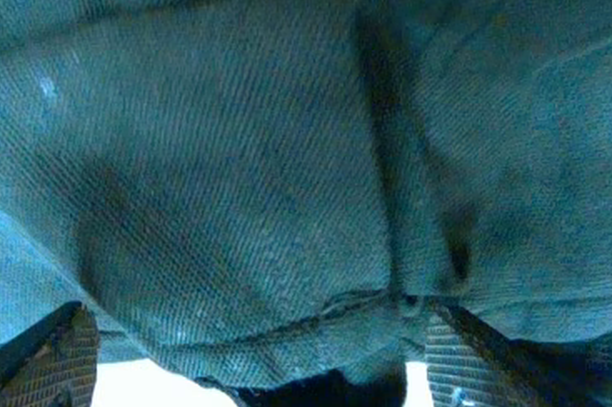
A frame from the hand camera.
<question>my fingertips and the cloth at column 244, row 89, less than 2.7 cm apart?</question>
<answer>nope</answer>
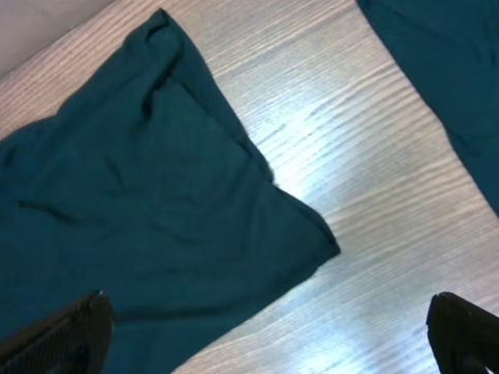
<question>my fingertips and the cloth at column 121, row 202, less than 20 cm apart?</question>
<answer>nope</answer>
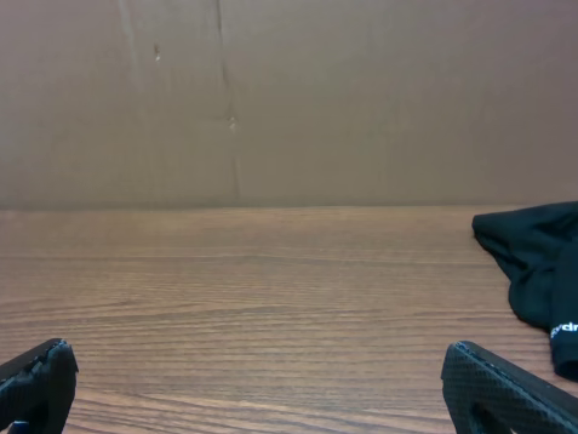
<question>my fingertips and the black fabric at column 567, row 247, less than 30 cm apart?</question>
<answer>nope</answer>
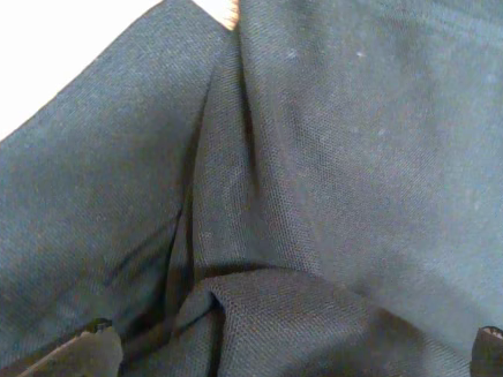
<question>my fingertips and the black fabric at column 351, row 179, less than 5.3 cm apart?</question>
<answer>nope</answer>
